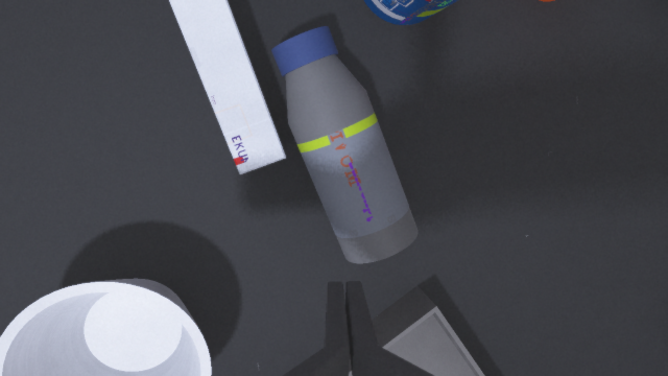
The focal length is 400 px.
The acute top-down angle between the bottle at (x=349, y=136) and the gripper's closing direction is 68°.
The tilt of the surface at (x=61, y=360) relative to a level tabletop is 69°.
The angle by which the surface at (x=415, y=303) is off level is 90°.
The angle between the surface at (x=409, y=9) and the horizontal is 90°.
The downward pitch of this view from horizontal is 76°.
